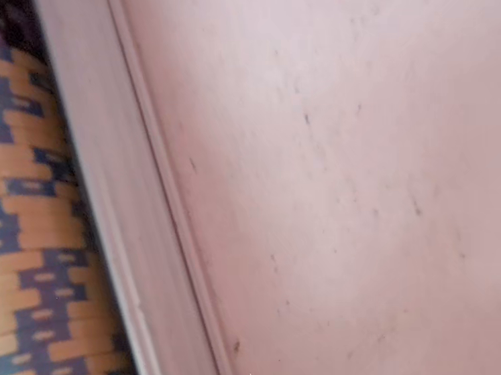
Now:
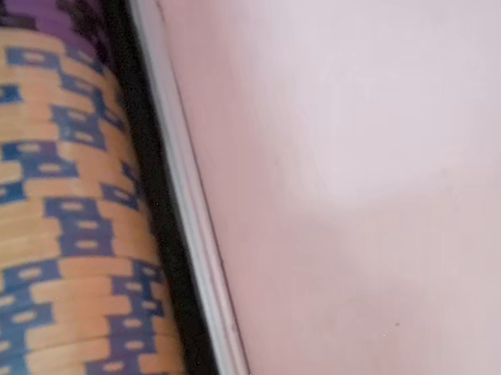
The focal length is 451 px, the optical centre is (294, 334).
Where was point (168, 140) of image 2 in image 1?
moved
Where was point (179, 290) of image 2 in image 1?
moved
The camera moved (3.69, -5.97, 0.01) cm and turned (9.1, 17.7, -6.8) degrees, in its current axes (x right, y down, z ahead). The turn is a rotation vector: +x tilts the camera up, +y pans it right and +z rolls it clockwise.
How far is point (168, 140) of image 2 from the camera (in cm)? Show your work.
Same point in image 1: it moved, so can't triangulate
Depth ~ 10.0 cm
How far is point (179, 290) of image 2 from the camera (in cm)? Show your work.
Same point in image 1: it moved, so can't triangulate
Depth ~ 10.5 cm
